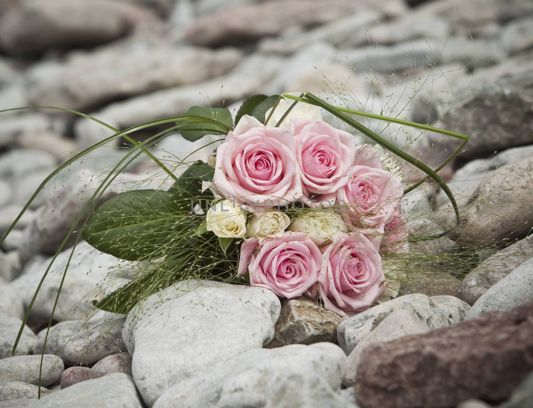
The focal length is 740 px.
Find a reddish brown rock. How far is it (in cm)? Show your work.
Pixel: (78, 376)
Endpoints: (60, 380), (104, 373)
Size in pixels = sqrt((104 - 60)**2 + (380 - 373)**2) = 45 px
Actual size ~ 4.0 cm
Distance from the camera = focal length * actual size / size in pixels = 740 * 4.0 / 45 = 65.8 cm
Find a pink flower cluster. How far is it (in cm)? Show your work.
Pixel: (315, 180)
Endpoints: (247, 116), (376, 298)
Size in pixels = sqrt((376 - 247)**2 + (298 - 116)**2) = 223 px
Actual size ~ 19.9 cm
Distance from the camera = focal length * actual size / size in pixels = 740 * 19.9 / 223 = 66.0 cm
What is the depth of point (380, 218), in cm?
67.1
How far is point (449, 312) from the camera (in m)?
0.63
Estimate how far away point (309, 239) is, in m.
0.65
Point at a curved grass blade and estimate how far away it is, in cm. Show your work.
Pixel: (89, 201)
Endpoints: (13, 352), (158, 119)
Size in pixels = sqrt((158 - 13)**2 + (352 - 119)**2) = 274 px
Actual size ~ 22.4 cm
Distance from the camera = focal length * actual size / size in pixels = 740 * 22.4 / 274 = 60.5 cm
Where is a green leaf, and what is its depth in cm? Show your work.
Pixel: (137, 225)
Endpoints: (81, 235), (186, 215)
Size in pixels = sqrt((186 - 81)**2 + (235 - 215)**2) = 107 px
Actual size ~ 10.0 cm
Distance from the camera = focal length * actual size / size in pixels = 740 * 10.0 / 107 = 69.2 cm
